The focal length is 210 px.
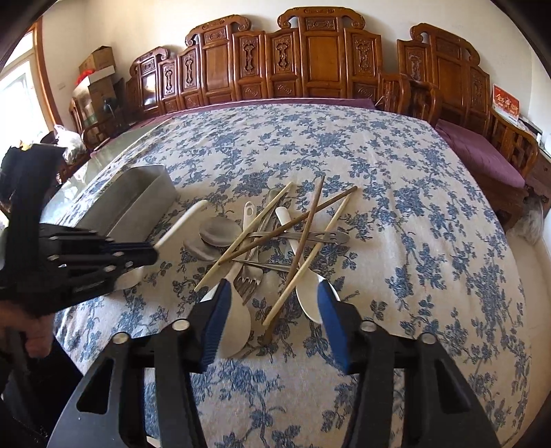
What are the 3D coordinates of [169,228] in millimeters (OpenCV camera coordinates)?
(-143, -5, 264)

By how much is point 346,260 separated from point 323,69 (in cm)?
123.5

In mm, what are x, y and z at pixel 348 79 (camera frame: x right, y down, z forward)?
(425, -876, 927)

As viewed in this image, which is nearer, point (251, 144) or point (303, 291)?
point (303, 291)

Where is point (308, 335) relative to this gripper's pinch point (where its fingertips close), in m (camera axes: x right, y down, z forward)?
(0.027, 0.048, 0.030)

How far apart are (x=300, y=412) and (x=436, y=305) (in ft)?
0.514

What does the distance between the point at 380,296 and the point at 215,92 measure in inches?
60.18

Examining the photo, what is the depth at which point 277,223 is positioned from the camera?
248 millimetres

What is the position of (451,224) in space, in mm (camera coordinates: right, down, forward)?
(241, -12, 213)

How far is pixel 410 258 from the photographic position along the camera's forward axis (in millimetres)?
192

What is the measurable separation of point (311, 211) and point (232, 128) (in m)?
0.370

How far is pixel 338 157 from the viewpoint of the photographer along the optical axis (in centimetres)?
33.6

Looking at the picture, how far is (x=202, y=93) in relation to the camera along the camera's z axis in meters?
1.211

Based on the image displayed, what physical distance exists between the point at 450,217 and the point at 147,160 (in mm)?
630

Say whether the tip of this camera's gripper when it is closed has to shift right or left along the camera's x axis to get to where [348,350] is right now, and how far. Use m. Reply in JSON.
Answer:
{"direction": "right", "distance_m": 0.025}

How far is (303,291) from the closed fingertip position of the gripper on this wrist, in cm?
5.5

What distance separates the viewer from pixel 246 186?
301 mm

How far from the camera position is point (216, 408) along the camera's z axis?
0.121m

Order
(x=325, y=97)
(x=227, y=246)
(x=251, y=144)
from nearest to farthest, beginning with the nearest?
(x=227, y=246)
(x=251, y=144)
(x=325, y=97)

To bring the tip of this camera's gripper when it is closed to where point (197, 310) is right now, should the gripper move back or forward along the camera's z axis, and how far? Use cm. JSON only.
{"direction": "back", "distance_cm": 4.2}

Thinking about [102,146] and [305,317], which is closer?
[305,317]

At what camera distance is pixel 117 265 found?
13.2 cm

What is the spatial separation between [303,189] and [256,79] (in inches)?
47.72

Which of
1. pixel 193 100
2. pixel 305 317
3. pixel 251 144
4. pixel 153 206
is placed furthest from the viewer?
pixel 193 100

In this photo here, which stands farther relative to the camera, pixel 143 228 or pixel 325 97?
pixel 325 97

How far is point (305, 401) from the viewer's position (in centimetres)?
12.1

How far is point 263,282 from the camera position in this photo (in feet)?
0.649
